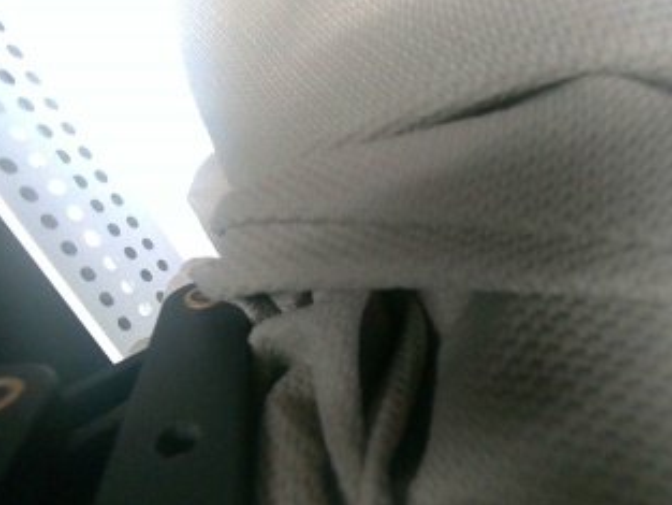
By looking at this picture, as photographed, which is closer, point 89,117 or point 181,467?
point 181,467

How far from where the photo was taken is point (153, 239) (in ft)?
0.951

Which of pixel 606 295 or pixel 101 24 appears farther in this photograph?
pixel 101 24

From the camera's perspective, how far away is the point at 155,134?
27.9cm

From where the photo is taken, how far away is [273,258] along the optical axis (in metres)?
0.070

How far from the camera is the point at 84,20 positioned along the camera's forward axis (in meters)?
0.265

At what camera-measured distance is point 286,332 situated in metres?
0.073

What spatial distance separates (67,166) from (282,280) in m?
0.238

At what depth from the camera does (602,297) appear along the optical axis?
52 millimetres

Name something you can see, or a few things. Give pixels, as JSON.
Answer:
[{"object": "cloth", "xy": [518, 209]}]

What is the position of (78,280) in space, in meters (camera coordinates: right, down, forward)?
(-0.125, 0.014, 0.237)

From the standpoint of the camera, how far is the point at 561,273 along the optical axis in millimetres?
54

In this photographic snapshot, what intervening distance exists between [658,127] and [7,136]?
275 mm

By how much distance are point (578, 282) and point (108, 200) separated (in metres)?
0.273

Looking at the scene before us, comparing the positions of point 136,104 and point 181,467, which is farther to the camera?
point 136,104

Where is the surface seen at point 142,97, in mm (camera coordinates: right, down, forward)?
(-109, -88, 273)

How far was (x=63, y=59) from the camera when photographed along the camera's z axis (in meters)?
0.274

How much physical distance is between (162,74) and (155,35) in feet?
0.065
